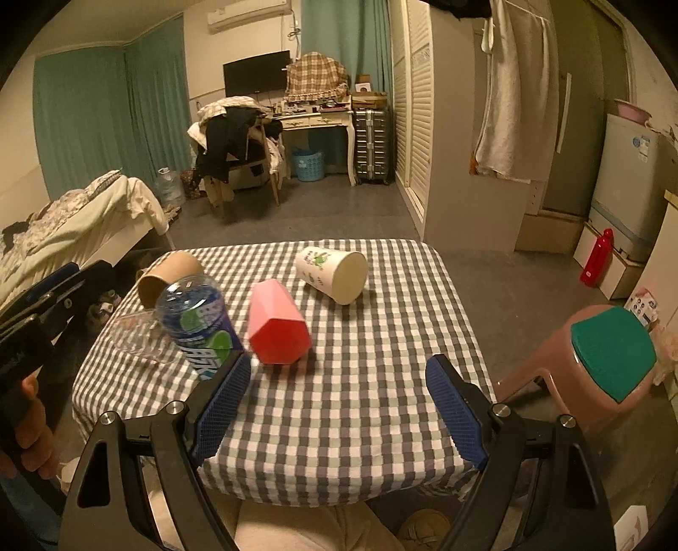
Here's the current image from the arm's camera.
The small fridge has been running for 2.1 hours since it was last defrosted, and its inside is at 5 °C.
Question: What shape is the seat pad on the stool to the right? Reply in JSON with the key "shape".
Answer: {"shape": "square with rounded corners"}

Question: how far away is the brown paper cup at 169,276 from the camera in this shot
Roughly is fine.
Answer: That's 12 inches.

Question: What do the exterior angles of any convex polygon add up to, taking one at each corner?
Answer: They always add up to 360 degrees.

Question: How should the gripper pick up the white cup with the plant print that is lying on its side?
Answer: Close the jaws gently around its sides so that the cup isn't crushed.

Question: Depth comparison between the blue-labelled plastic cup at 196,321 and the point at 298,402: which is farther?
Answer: The farther one is the point at 298,402.

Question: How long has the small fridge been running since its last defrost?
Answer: It has been running for 2.1 hours since its last defrost.

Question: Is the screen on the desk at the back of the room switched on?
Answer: No, it looks dark.

